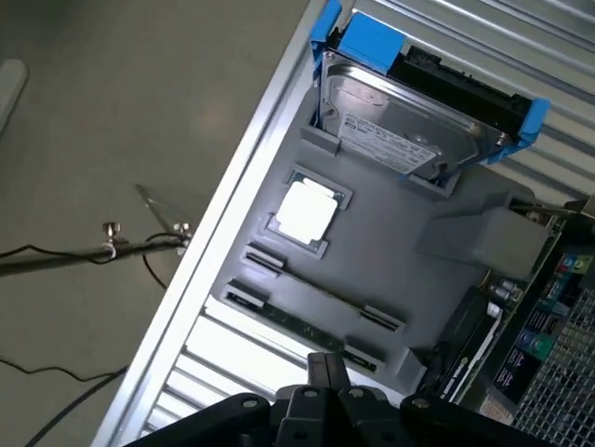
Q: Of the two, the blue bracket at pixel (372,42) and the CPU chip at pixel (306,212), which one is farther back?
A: the CPU chip
